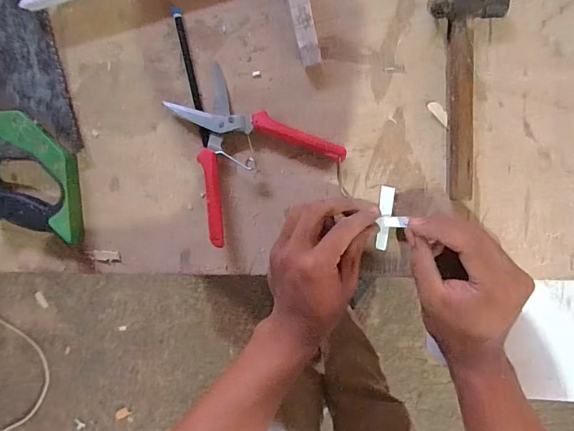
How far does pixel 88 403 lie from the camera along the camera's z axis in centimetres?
133.8

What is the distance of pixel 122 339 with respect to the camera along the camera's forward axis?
129.1 cm

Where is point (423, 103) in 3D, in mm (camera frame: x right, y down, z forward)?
(131, -108, 364)

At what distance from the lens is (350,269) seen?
14.00 inches

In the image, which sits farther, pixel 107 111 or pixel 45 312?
pixel 45 312

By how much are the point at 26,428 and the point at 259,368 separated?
1.472 meters

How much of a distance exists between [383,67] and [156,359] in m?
1.225

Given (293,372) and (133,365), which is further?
(133,365)

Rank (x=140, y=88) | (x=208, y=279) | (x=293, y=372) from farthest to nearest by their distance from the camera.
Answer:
(x=208, y=279)
(x=140, y=88)
(x=293, y=372)

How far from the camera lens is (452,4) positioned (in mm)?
334

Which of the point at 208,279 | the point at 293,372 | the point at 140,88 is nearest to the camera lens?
the point at 293,372

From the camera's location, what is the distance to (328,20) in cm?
36.4

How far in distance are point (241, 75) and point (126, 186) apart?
6.78 inches

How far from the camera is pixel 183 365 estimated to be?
1.259 meters

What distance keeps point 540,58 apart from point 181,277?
1076 mm

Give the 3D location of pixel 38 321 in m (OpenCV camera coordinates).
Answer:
(-0.858, 0.364, 1.301)

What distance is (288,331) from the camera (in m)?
0.353

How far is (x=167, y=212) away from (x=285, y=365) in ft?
0.652

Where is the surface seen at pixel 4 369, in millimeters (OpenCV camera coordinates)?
(-1023, 557, 1373)

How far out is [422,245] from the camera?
334 mm

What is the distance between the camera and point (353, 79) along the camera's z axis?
0.369 m

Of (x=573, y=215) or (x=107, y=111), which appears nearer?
(x=573, y=215)

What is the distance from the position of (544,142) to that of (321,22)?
9.36 inches
